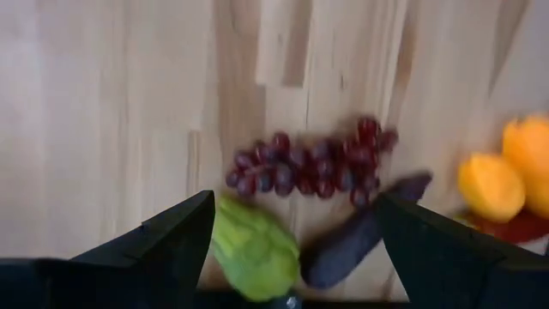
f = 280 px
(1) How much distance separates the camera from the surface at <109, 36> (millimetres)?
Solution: 226 mm
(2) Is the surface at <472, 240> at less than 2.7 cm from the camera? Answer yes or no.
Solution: No
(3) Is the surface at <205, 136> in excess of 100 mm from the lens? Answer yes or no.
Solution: Yes
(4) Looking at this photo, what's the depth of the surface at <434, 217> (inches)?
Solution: 3.2 in
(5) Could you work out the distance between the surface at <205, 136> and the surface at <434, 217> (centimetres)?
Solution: 20.7 cm
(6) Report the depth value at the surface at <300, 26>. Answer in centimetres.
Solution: 24.4 cm
